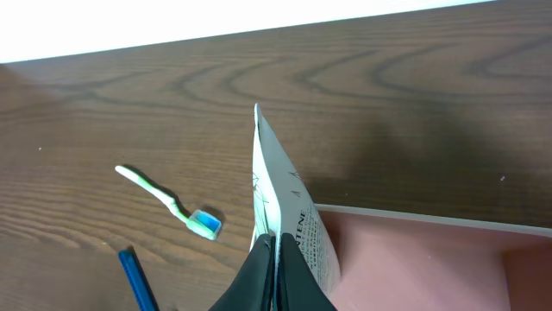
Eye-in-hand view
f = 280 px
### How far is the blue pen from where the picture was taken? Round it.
30 cm

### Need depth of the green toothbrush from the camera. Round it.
31 cm

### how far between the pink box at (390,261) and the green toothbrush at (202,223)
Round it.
19 cm

